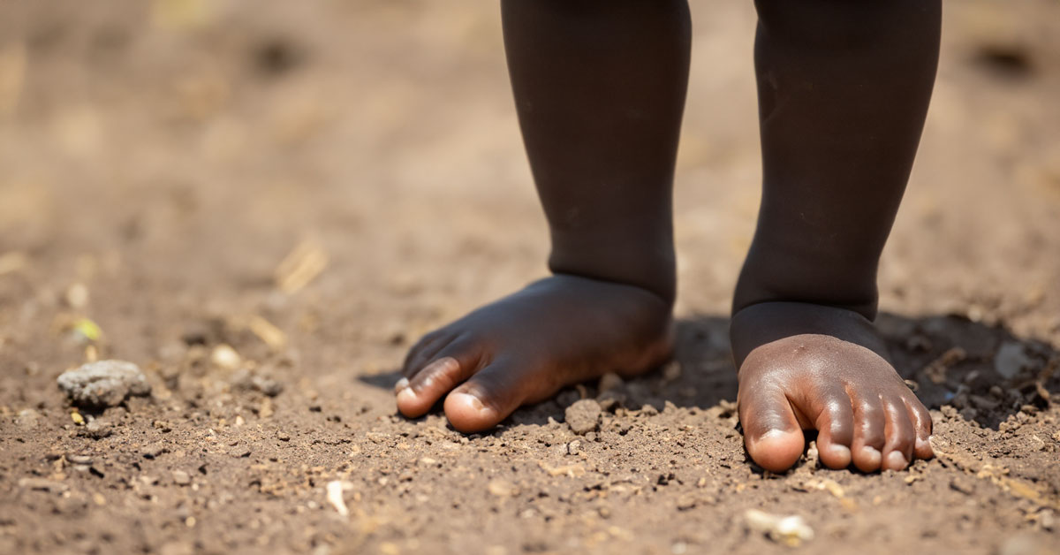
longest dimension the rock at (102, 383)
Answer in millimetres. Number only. 36
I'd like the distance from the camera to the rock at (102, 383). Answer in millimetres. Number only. 503
